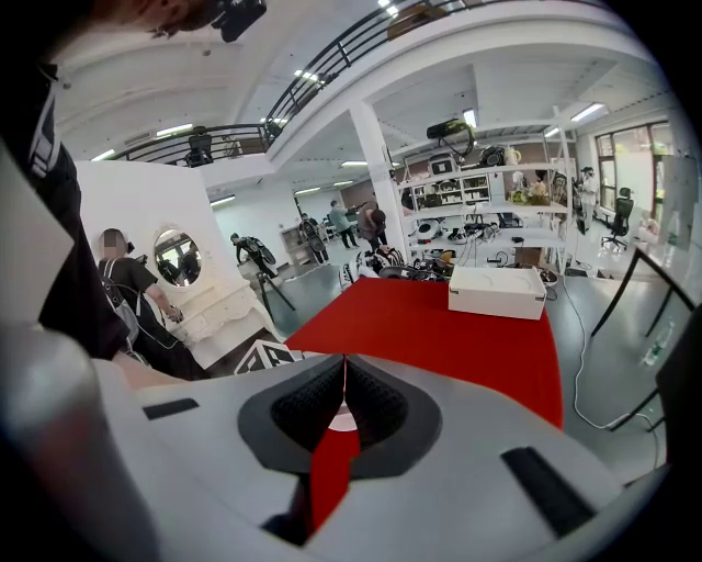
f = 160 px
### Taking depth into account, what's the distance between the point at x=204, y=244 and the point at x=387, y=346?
Roughly 1.899 metres in a straight line.

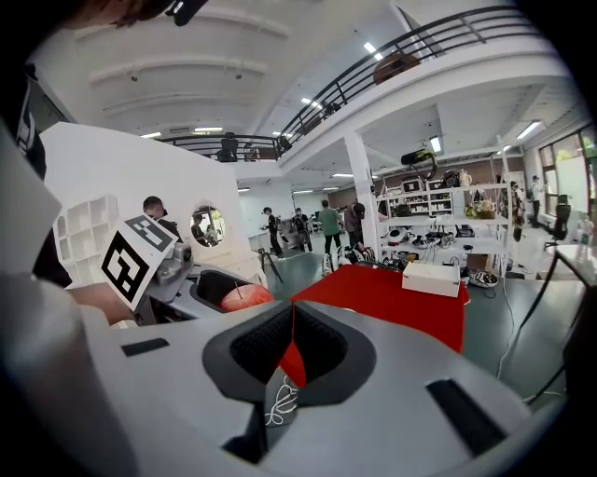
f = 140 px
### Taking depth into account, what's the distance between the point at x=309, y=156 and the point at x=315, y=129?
Roughly 0.630 metres in a straight line.

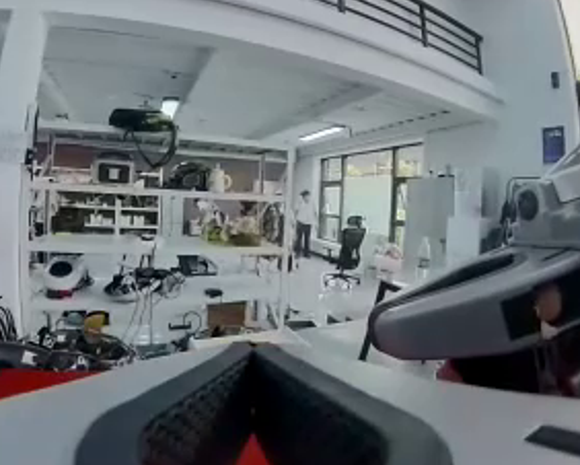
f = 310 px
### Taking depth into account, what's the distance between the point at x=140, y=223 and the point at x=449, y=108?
Roughly 6.386 metres in a straight line.

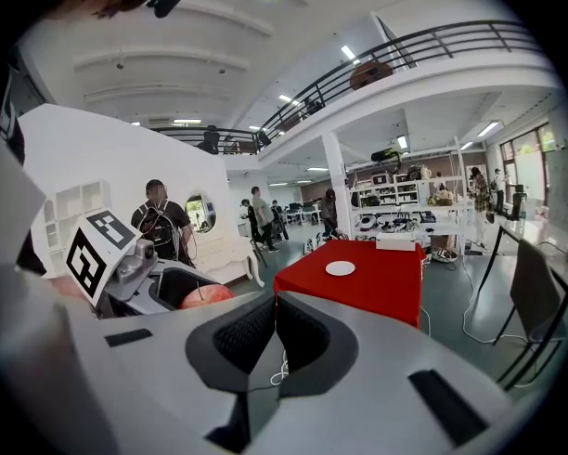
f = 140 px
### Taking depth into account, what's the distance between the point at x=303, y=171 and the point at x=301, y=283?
Roughly 5.378 metres in a straight line.

